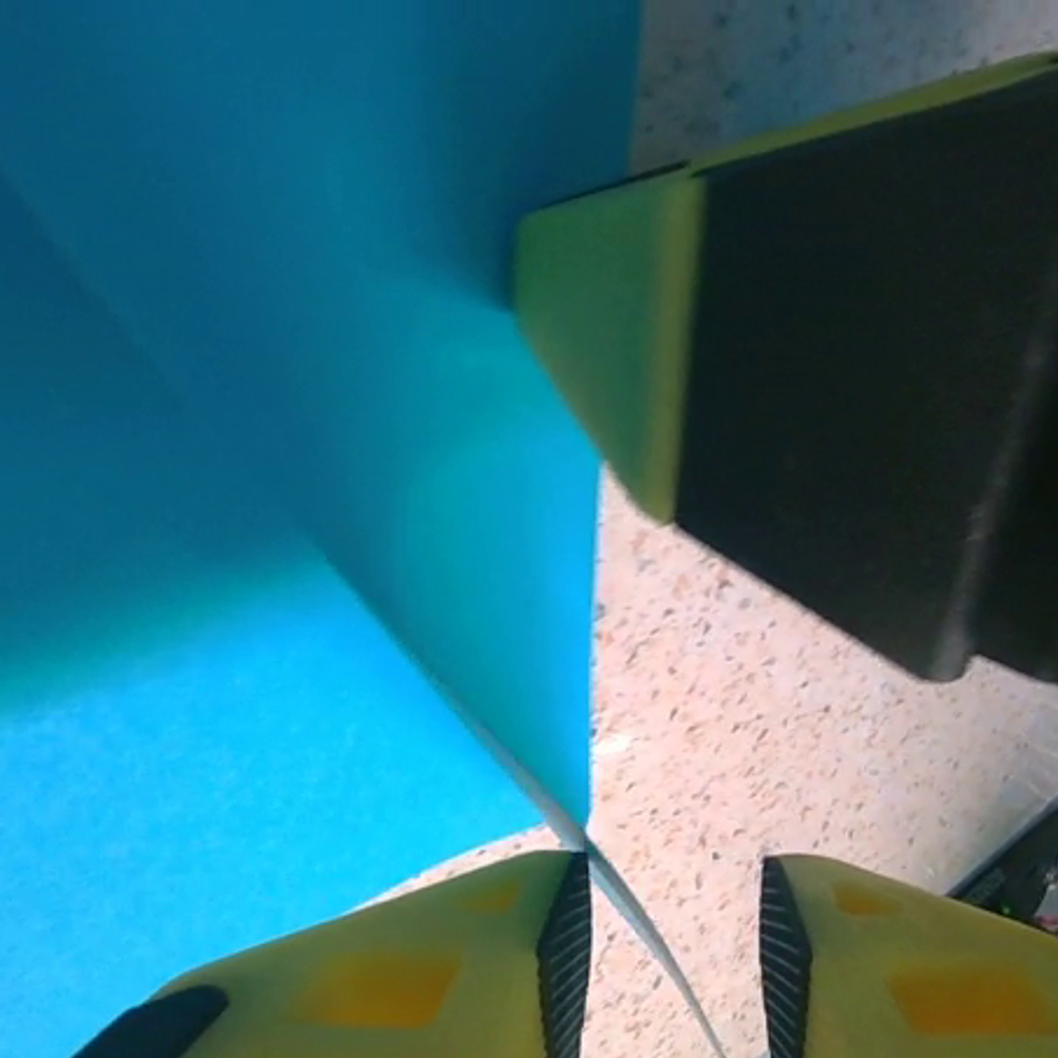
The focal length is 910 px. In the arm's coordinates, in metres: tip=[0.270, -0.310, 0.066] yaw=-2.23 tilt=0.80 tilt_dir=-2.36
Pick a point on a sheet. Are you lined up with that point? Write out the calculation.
Sheet: at (197, 585)
Where the gripper would land if lowered straight down: (394, 656)
Gap right in the picture ≈ -0.022 m
Gap up in the picture ≈ 0.021 m
Picture right, in the arm's axes = (cos(yaw), sin(yaw)) = (cos(-2.23), sin(-2.23)) = (-0.612, -0.790)
Picture up, in the arm's axes = (-sin(yaw), cos(yaw)) = (0.790, -0.612)
Move = gap right × picture right + gap up × picture up = -0.022 × (-0.612, -0.790) + 0.021 × (0.790, -0.612) = (0.030, 0.005) m
New position = tip + move = (0.270, -0.310) + (0.030, 0.005) = (0.300, -0.305) m
Length of the move = √(0.030² + 0.005²) = 0.030 m
Lined up (within 0.02 m)? 0.030 ≥ 0.02, so no
